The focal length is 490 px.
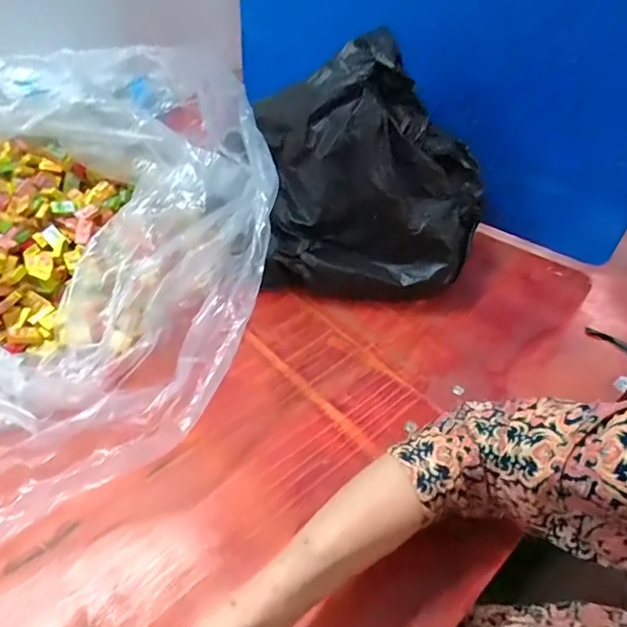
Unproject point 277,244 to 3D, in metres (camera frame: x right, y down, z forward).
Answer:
(-0.039, -0.075, 0.533)

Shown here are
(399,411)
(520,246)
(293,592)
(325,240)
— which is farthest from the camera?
(520,246)

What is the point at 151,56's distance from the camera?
0.69m

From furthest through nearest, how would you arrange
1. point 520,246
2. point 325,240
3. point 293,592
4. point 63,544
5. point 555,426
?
point 520,246, point 325,240, point 63,544, point 555,426, point 293,592

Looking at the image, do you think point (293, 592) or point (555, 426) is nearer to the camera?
point (293, 592)

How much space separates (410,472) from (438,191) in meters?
0.31

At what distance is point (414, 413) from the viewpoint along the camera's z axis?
0.45 metres

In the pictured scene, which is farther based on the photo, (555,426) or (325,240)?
(325,240)

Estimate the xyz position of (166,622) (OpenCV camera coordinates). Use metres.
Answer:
(-0.098, 0.205, 0.325)

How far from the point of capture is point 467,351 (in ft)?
1.70

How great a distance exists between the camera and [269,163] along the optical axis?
47.6cm

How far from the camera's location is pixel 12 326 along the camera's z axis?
0.46 meters

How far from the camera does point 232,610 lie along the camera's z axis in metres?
0.24

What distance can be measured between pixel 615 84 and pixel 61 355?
1.918ft

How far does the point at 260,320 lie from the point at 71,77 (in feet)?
1.19

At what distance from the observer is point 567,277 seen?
2.028 feet

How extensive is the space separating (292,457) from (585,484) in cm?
22.5

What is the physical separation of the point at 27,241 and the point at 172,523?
345 millimetres

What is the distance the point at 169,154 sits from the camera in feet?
1.85

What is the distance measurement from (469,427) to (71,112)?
21.46 inches

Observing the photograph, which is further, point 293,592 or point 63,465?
point 63,465

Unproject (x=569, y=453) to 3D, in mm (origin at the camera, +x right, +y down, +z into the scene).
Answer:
(142, 78, 271)

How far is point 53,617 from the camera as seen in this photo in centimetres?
32.3
